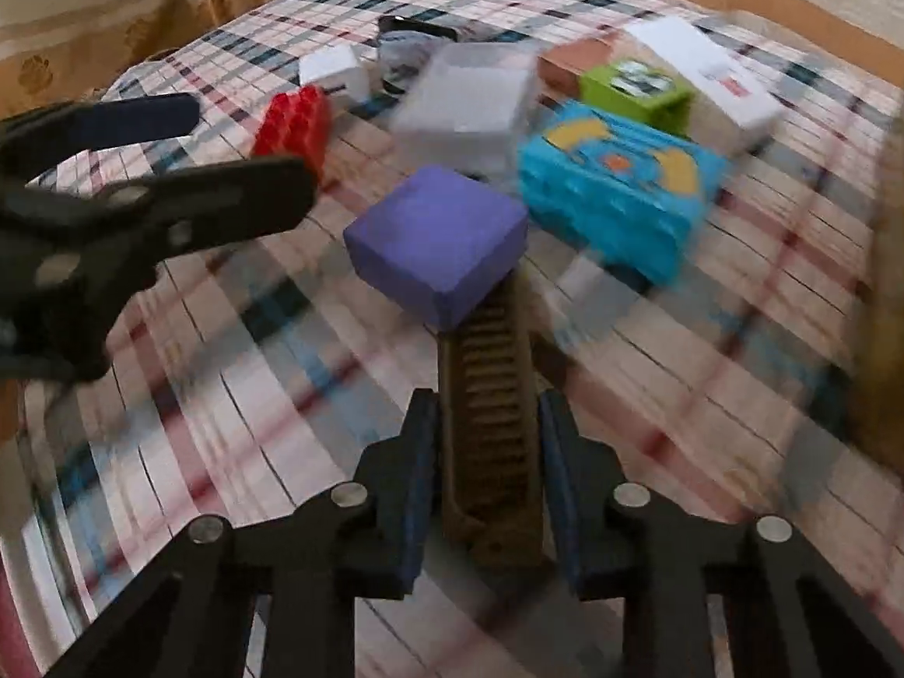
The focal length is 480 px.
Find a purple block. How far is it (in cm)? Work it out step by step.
Position in the image: (438, 244)
Opposite edges: (385, 294), (489, 186)
Apparent span = √((489 − 385)² + (294 − 186)²) = 150 px
Physical span ≈ 4.2 cm
Distance = focal length × physical span ÷ apparent span = 480 × 4.2 ÷ 150 = 13.4 cm
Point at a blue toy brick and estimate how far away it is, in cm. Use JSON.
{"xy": [624, 188], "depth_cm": 14.0}
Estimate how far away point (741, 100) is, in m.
0.176
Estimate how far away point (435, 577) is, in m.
0.103
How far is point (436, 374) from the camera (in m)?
0.141
